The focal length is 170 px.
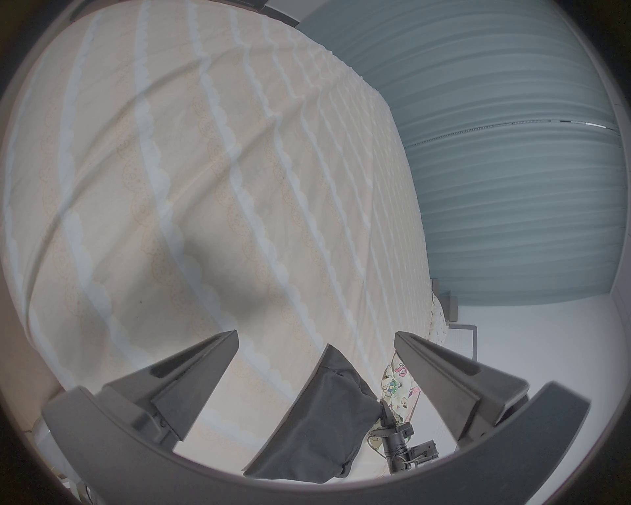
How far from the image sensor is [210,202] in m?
0.131

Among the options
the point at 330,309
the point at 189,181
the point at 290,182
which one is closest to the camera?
the point at 189,181

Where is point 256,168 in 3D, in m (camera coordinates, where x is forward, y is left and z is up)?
(0.165, 0.061, 0.089)

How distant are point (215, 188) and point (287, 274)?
11.5cm

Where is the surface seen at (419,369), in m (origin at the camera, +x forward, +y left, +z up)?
(0.063, -0.051, -0.056)

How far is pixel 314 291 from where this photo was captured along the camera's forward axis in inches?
8.71

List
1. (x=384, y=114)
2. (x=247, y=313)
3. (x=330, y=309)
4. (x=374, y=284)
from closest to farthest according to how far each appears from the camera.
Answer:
1. (x=247, y=313)
2. (x=330, y=309)
3. (x=374, y=284)
4. (x=384, y=114)

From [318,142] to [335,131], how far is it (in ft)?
0.251

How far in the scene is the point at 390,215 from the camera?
0.483 m

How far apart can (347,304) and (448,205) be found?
1455mm

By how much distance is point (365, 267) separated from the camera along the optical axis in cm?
33.1

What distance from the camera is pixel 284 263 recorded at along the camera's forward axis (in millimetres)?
188

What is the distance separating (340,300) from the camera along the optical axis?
0.264 meters

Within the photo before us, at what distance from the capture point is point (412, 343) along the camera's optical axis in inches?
2.86

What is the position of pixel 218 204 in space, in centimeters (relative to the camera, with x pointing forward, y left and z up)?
(13.7, 8.4, 4.2)

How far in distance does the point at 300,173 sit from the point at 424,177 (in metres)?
1.413

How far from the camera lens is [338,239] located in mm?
267

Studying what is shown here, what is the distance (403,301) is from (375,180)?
1.374 ft

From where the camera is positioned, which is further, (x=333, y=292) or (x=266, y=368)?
(x=333, y=292)

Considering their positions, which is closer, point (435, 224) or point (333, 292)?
point (333, 292)

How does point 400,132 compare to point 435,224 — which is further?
point 435,224

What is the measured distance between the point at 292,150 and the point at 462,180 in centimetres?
148.2

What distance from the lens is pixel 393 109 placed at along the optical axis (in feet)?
3.300
